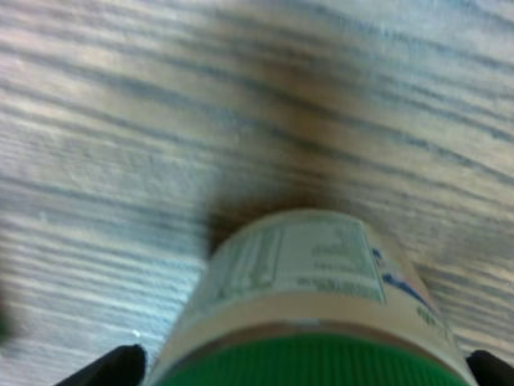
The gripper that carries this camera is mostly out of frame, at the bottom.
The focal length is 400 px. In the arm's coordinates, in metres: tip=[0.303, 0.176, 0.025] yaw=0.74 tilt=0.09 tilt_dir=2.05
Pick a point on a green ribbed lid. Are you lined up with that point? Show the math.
Green ribbed lid: at (311, 385)
Going straight down, the gripper lands at: (304, 299)
Error right in the picture ≈ -0.001 m
Error up in the picture ≈ 0.028 m, after correcting for the viewing angle (in raw pixels, the point is below the landing spot)
Picture right, in the arm's axes = (cos(yaw), sin(yaw)) = (cos(0.74), sin(0.74)) = (0.738, 0.674)
Picture up, in the arm's axes = (-sin(yaw), cos(yaw)) = (-0.674, 0.738)
Move = error right × picture right + error up × picture up = -0.001 × (0.738, 0.674) + 0.028 × (-0.674, 0.738) = (-0.020, 0.020) m
Goal = tip + move = (0.303, 0.176) + (-0.020, 0.020) = (0.283, 0.196) m
Length of the move = √((-0.020)² + 0.020²) = 0.028 m
Lined up (within 0.02 m)? 0.028 ≥ 0.02, so no
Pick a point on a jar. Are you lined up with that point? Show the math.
Jar: at (299, 268)
Going straight down, the gripper lands at: (304, 299)
Error right in the picture ≈ -0.001 m
Error up in the picture ≈ 0.031 m
Picture right, in the arm's axes = (cos(yaw), sin(yaw)) = (cos(0.74), sin(0.74)) = (0.738, 0.674)
Picture up, in the arm's axes = (-sin(yaw), cos(yaw)) = (-0.674, 0.738)
Move = error right × picture right + error up × picture up = -0.001 × (0.738, 0.674) + 0.031 × (-0.674, 0.738) = (-0.022, 0.022) m
Goal = tip + move = (0.303, 0.176) + (-0.022, 0.022) = (0.281, 0.198) m
Length of the move = √((-0.022)² + 0.022²) = 0.031 m
Lined up (within 0.02 m)? 0.031 ≥ 0.02, so no
